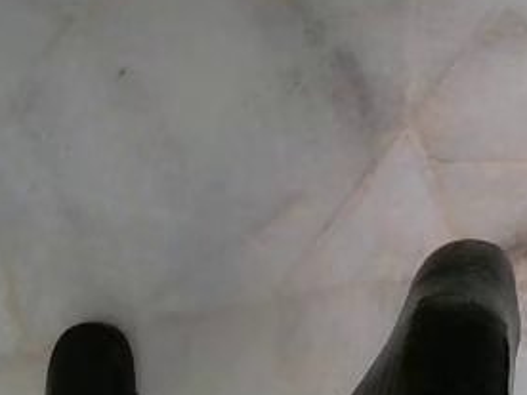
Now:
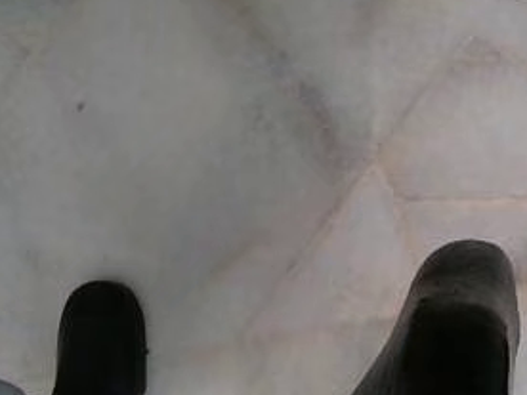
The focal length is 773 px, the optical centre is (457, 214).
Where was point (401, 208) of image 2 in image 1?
[435, 171]
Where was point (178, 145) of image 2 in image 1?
[218, 110]
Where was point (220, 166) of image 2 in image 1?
[259, 130]
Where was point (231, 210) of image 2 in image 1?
[270, 172]
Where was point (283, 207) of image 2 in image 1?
[320, 168]
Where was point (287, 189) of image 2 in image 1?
[324, 152]
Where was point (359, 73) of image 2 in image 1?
[394, 42]
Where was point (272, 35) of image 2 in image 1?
[309, 5]
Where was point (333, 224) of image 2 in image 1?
[368, 185]
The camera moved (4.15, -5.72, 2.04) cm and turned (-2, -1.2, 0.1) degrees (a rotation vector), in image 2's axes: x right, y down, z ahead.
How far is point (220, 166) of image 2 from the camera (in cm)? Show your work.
Same point in image 1: (259, 130)
Lens distortion: small
With the camera's turn undone = (259, 130) rotated by (2, 1.2, -0.1) degrees = (275, 103)
Shift in y = 103 - 166 = -63 px
Pixels from centre = 103 - 214 = -111 px
Depth = (focal length × move down - pixels from centre × move ahead) / shift = (773 × (-5.72) - (-111) × 2.04) / (-63) = (-4421.56 - (-226.44)) / (-63) = -4195.12 / (-63) = 66.6 cm
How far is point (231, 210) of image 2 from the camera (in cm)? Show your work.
Same point in image 1: (270, 172)
Lens distortion: small
With the camera's turn undone = (270, 172) rotated by (2, 1.2, -0.1) degrees = (287, 145)
Shift in y = 145 - 210 = -65 px
Pixels from centre = 145 - 214 = -69 px
Depth = (focal length × move down - pixels from centre × move ahead) / shift = (773 × (-5.72) - (-69) × 2.04) / (-65) = (-4421.56 - (-140.76)) / (-65) = -4280.8 / (-65) = 65.9 cm
